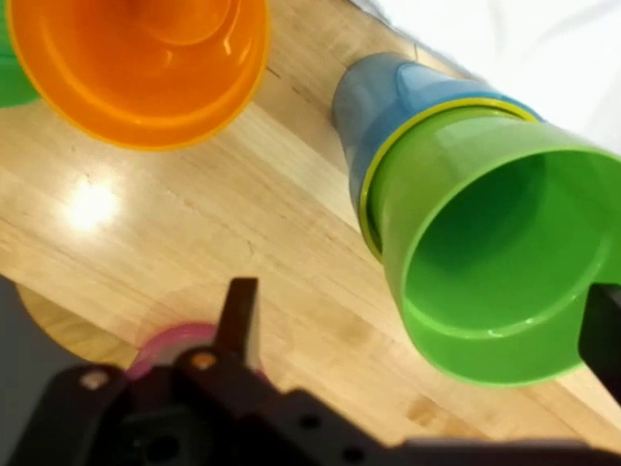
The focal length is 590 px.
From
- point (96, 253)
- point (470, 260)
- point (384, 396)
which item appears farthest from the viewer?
point (384, 396)

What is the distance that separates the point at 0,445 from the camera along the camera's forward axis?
1.786 metres

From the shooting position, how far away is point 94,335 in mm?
817

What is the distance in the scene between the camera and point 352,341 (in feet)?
1.528

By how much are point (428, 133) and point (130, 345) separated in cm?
31.4

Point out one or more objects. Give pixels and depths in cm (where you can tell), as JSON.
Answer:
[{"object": "green cup", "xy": [526, 273], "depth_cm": 25.6}, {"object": "pink bowl", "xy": [166, 342], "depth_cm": 42.1}, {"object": "orange cup", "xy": [137, 54]}]

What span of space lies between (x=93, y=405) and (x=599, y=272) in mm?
200

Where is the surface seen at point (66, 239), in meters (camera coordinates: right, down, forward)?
(-0.165, 0.004, 0.403)

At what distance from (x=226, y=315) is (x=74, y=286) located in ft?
1.065

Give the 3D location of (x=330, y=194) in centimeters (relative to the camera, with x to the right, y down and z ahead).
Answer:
(1.4, -2.6, 40.6)

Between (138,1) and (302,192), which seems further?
(302,192)

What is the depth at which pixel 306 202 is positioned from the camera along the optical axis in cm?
40.7

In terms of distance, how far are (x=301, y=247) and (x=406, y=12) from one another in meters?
0.171

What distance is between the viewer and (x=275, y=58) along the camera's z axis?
0.362m

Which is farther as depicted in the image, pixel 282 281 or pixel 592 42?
pixel 282 281

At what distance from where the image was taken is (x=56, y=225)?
398 mm

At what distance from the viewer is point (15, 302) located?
1.573 metres

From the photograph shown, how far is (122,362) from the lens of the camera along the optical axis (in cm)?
84.5
